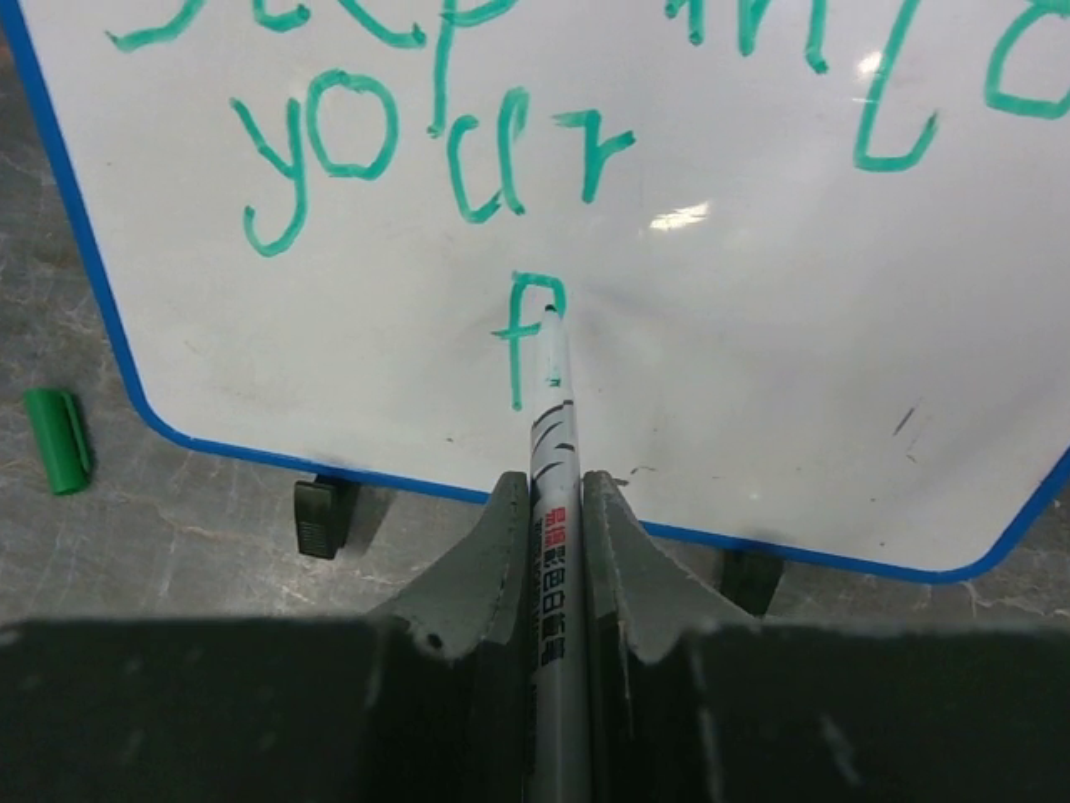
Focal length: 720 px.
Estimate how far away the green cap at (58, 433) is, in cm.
27.6
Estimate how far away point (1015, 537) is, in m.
0.23
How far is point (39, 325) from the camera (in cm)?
28.5
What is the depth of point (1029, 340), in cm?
18.8
